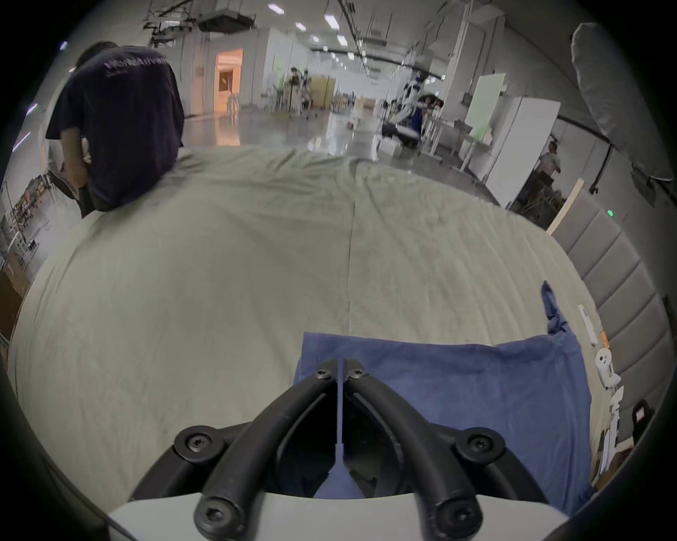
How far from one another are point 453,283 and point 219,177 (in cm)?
53.5

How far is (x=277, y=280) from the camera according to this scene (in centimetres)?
23.4

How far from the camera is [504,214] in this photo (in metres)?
0.600

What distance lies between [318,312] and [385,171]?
1.681ft

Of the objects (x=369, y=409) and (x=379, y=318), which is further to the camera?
(x=379, y=318)

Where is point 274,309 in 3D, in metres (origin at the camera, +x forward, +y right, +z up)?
(0.209, -0.069, -0.042)

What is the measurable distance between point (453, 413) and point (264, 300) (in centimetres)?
23.6

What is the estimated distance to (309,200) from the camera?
0.366 m

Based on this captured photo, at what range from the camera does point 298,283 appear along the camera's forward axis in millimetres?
237

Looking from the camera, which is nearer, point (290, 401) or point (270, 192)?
point (290, 401)

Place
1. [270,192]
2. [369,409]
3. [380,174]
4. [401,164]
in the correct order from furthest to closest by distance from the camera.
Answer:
[401,164] → [380,174] → [270,192] → [369,409]

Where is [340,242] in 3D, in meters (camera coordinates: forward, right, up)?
(0.299, 0.003, 0.042)

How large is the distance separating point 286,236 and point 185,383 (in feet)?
0.755

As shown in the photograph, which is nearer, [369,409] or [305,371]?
[369,409]

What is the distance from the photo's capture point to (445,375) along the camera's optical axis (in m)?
0.176

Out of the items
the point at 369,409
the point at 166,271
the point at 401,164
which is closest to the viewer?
the point at 369,409

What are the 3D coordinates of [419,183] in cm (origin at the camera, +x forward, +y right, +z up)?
(55.7, 25.0, 27.1)

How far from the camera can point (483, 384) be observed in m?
0.169

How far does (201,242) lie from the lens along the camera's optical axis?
254mm

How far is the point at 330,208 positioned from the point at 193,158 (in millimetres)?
536

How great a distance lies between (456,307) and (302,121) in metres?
4.712

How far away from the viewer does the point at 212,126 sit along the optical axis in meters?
3.069

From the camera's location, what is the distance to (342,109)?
4717 mm
